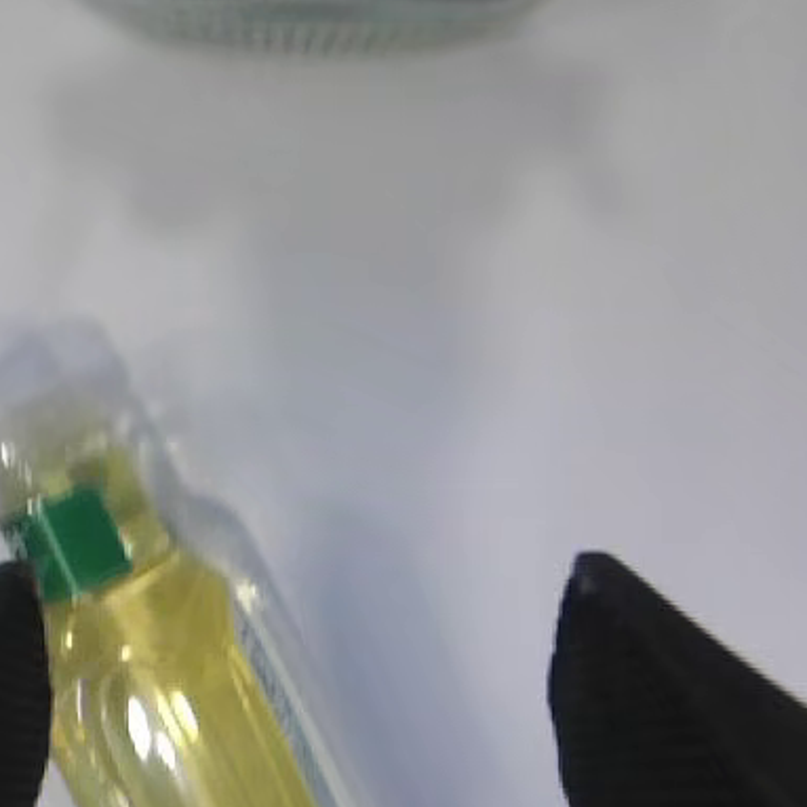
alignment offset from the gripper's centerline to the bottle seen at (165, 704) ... left 3.3 centimetres, then down 12.0 centimetres
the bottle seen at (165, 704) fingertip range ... 16.8 centimetres
